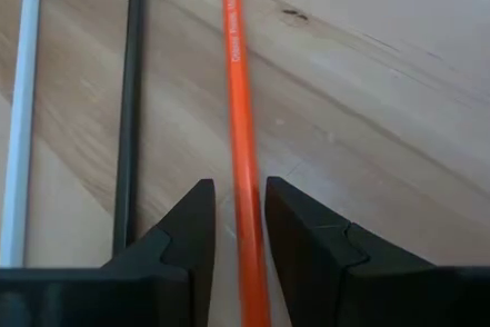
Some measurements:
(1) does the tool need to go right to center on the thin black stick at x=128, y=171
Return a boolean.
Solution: false
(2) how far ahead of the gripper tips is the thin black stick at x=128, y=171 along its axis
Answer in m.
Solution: approx. 0.013 meters
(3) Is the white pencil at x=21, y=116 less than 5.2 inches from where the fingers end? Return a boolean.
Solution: true
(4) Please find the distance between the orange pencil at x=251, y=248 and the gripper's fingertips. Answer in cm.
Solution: approx. 1.7 centimeters
